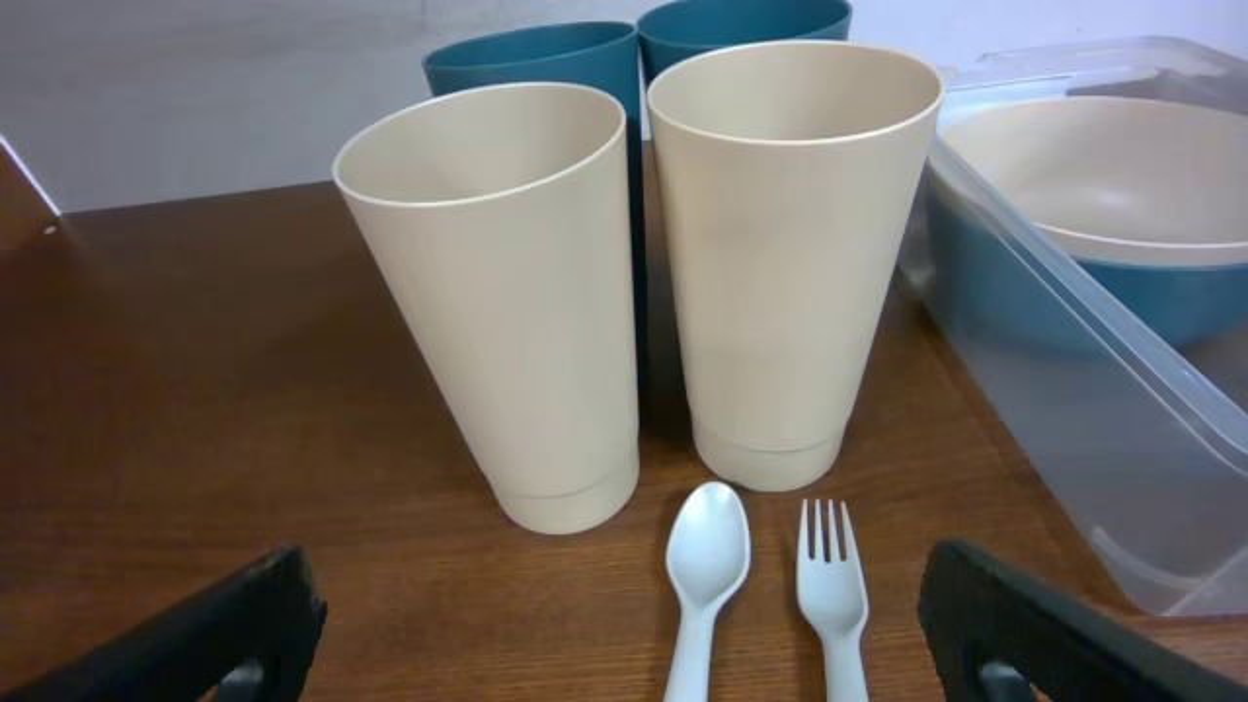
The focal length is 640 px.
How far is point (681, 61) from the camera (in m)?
0.245
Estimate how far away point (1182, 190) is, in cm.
34.6
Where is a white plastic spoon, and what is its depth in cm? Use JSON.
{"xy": [708, 545], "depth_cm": 25.7}
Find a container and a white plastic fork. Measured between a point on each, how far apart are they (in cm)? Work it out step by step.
Container: pixel (1120, 408), depth ≈ 20.7 cm
White plastic fork: pixel (829, 568), depth ≈ 24.7 cm
Gap across the image ≈ 10.7 cm
Depth gap = 24.7 − 20.7 = 4.0 cm
Straight-line distance = √(gap across the image² + depth gap²) = √(10.7² + 4.0²) = 11.4 cm
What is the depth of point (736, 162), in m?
0.179
